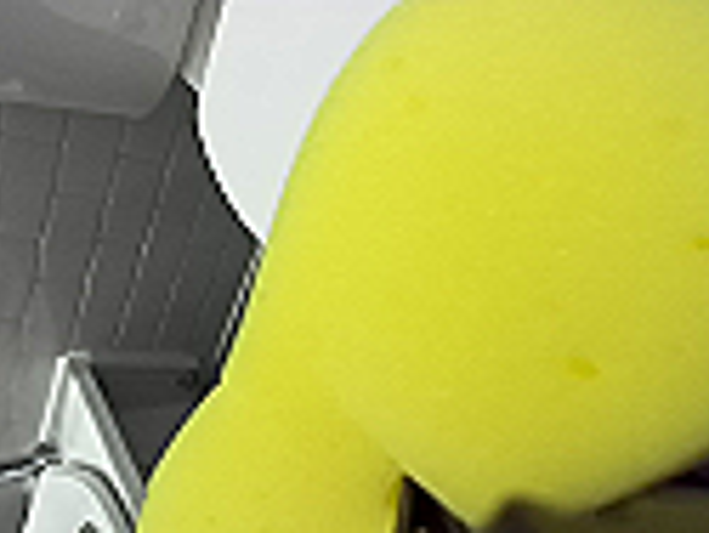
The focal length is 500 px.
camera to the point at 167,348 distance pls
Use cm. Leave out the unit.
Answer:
105.5
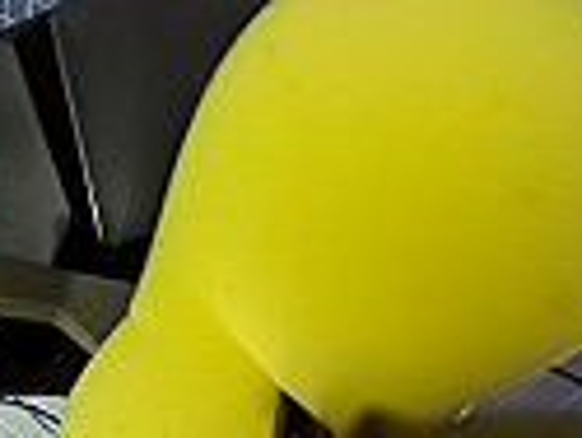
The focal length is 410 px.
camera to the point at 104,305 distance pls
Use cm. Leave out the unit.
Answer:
25.3
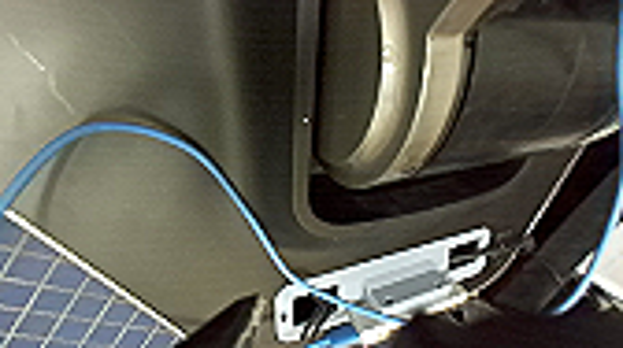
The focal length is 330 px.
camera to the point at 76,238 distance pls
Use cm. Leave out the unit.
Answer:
17.4
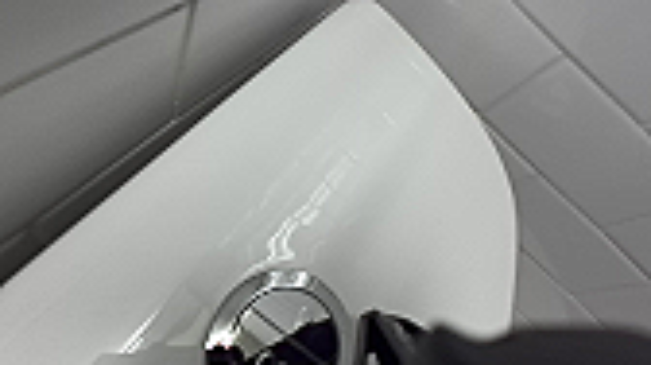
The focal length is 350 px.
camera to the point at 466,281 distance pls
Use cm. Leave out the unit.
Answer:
18.6
